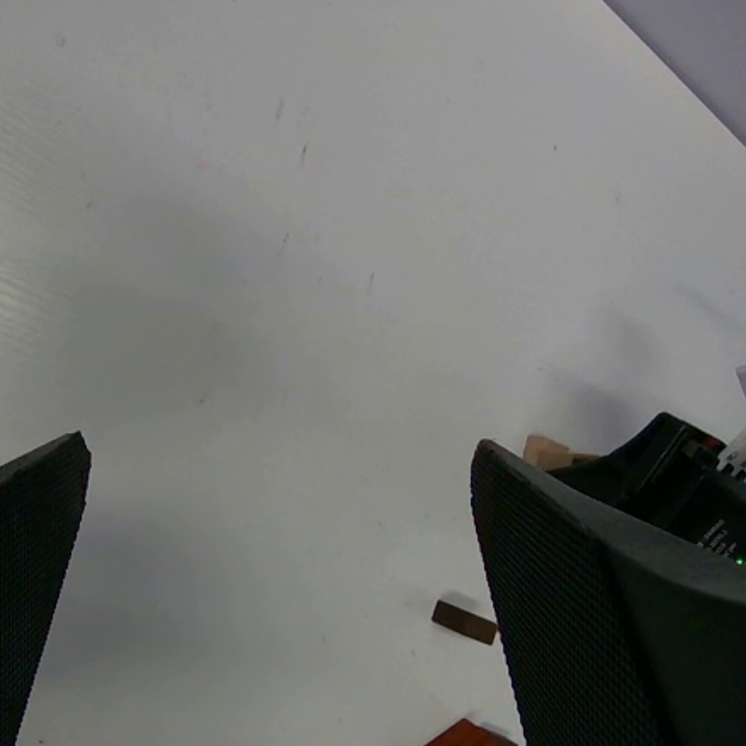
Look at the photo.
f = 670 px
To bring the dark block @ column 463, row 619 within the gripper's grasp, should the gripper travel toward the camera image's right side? yes
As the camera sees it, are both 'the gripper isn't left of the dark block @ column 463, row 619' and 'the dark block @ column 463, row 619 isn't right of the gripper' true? no
